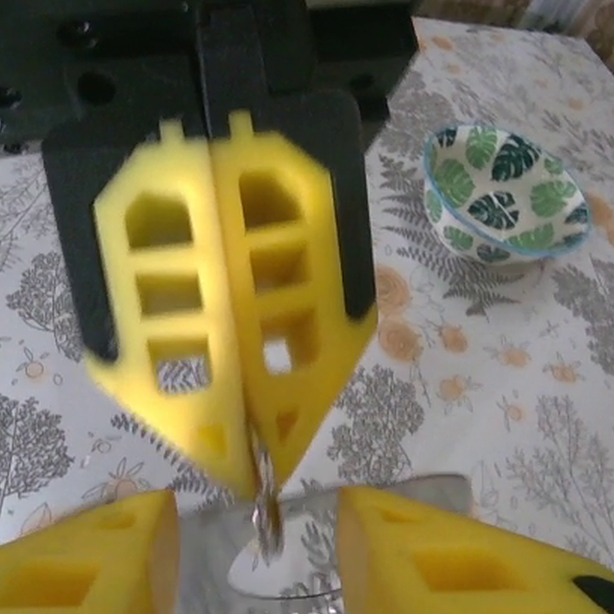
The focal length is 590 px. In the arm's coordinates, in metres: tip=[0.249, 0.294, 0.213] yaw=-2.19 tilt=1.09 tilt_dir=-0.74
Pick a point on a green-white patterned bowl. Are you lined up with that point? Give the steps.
Green-white patterned bowl: pixel (505, 203)
Spot straight below the gripper: (250, 526)
Offset right in the image ≈ 0.244 m
Offset up in the image ≈ 0.294 m
Image right, in the arm's axes = (cos(yaw), sin(yaw)) = (cos(-2.19), sin(-2.19)) = (-0.580, -0.814)
Image up, in the arm's axes = (-sin(yaw), cos(yaw)) = (0.814, -0.580)
Move = offset right × image right + offset up × image up = 0.244 × (-0.580, -0.814) + 0.294 × (0.814, -0.580) = (0.098, -0.369) m
New position = tip + move = (0.249, 0.294) + (0.098, -0.369) = (0.347, -0.075) m
Distance to move = √(0.098² + (-0.369)²) = 0.382 m
Lined up (within 0.02 m)? 0.382 ≥ 0.02, so no
